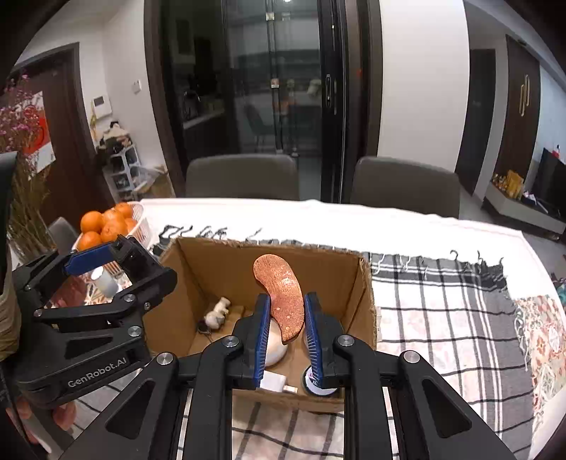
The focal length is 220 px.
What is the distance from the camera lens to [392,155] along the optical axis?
45.62 inches

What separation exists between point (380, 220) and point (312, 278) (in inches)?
13.36

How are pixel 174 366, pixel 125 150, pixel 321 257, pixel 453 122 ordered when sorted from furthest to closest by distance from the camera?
pixel 125 150, pixel 453 122, pixel 321 257, pixel 174 366

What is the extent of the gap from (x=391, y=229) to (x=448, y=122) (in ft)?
3.649

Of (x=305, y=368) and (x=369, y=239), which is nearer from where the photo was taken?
(x=305, y=368)

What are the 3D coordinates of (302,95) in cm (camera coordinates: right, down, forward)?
(10.2, -93.1, 113.3)

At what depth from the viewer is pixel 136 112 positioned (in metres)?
1.188

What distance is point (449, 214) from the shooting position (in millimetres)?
542

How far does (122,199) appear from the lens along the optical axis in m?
1.503

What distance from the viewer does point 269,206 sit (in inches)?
22.72

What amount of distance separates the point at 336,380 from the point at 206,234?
0.490 metres

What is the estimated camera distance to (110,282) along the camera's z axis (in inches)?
13.49

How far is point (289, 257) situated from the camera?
0.238 meters

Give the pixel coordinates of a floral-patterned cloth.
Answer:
(541, 336)

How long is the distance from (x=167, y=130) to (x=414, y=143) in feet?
5.720

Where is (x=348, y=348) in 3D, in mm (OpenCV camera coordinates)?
(23, 38, 72)

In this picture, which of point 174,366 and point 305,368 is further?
point 305,368

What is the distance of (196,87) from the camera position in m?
1.409
